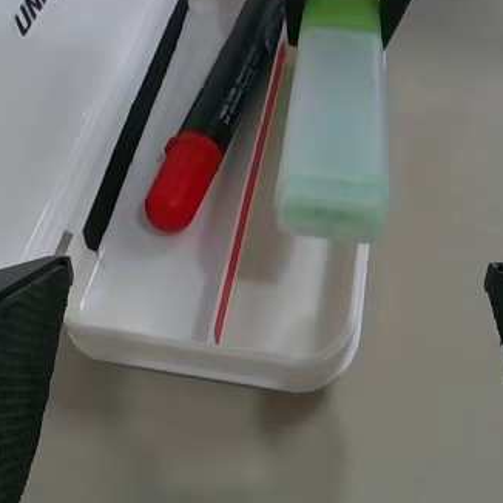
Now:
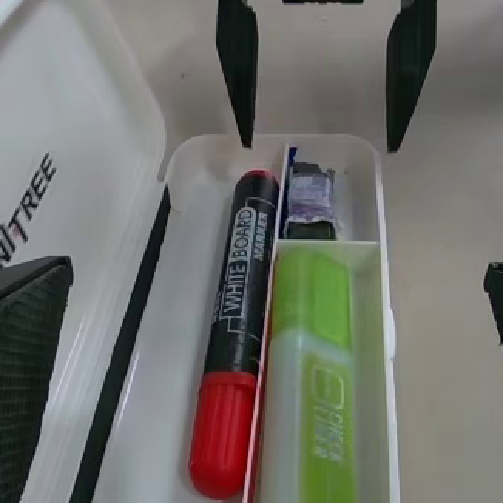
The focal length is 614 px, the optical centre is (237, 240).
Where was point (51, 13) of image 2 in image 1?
out of view
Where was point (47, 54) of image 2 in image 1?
out of view
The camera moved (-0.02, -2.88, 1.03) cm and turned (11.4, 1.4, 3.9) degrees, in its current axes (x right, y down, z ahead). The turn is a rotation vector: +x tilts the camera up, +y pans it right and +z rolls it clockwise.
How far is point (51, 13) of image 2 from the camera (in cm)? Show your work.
Match in image 1: out of view, so can't triangulate
Depth: about 20.5 cm
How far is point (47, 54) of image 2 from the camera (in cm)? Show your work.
Match in image 1: out of view, so can't triangulate
Depth: about 20.1 cm
